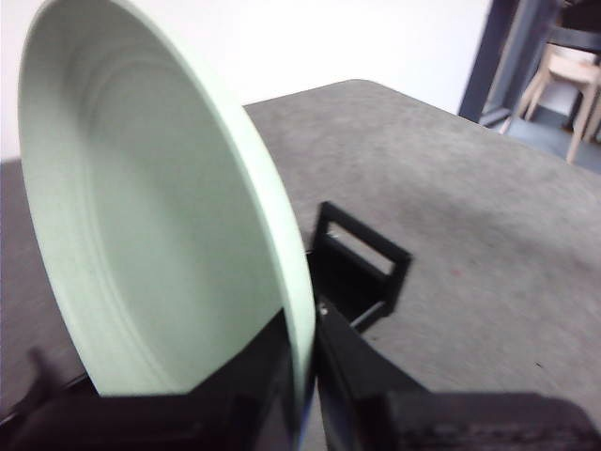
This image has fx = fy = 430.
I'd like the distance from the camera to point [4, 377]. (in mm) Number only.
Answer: 363
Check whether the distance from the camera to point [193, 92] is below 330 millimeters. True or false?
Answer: True.
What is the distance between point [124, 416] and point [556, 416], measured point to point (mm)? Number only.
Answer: 54
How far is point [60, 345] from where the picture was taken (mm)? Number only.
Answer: 395
